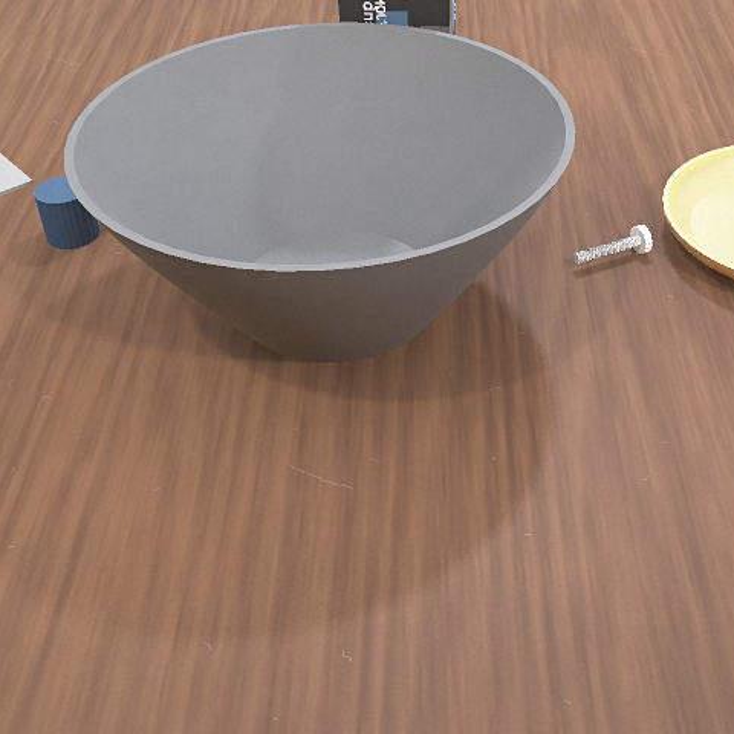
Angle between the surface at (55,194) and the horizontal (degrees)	1
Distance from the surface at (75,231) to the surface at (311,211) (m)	0.122
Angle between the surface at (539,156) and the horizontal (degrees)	60
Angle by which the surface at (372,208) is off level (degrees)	54
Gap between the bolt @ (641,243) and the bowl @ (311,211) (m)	0.053
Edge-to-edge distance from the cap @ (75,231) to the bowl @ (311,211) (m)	0.062
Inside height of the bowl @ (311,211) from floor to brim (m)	0.087
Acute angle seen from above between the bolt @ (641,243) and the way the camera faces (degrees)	70
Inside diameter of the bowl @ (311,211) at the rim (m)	0.209
